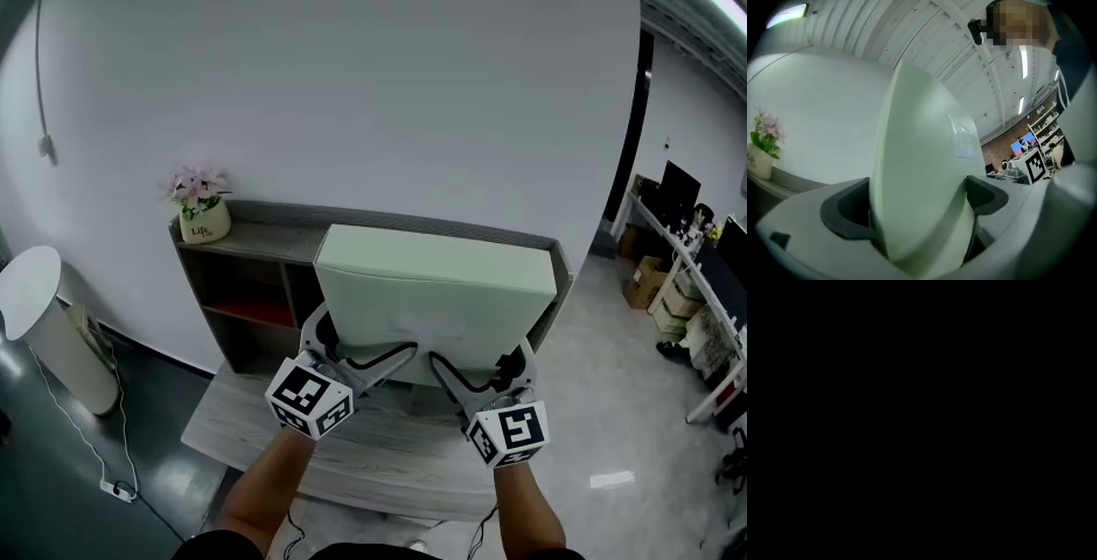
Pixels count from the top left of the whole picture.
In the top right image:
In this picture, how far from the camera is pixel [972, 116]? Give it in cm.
around 289 cm
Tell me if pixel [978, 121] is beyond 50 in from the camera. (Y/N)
Y
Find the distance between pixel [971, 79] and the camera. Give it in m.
around 1.65 m
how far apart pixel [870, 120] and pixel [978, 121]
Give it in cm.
around 399 cm
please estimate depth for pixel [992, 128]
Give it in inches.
around 161 in
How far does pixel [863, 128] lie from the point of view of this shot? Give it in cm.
around 37 cm
